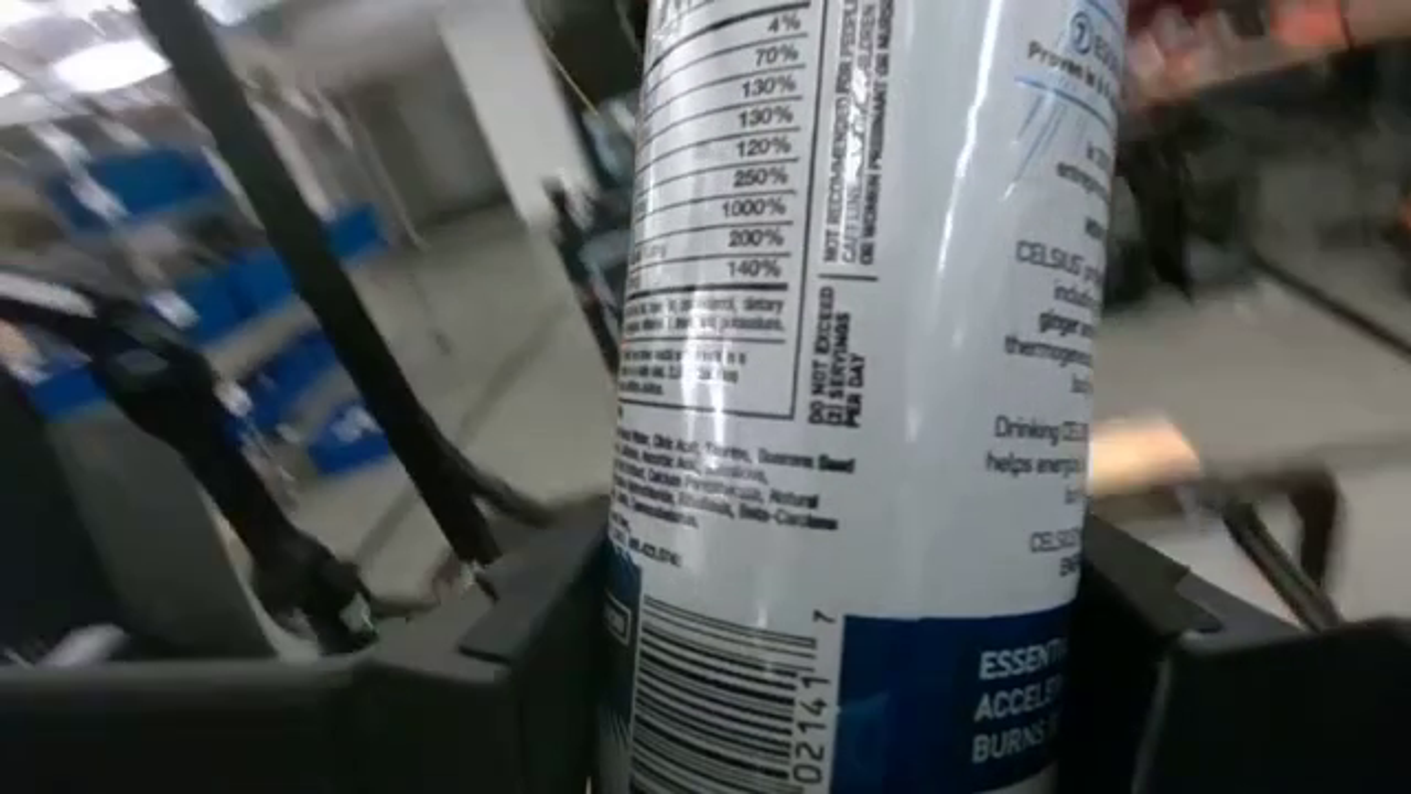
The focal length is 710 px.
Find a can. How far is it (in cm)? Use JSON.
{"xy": [865, 305], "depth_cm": 6.4}
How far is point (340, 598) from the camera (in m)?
0.848
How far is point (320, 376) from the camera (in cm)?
414.5
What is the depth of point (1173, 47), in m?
2.576
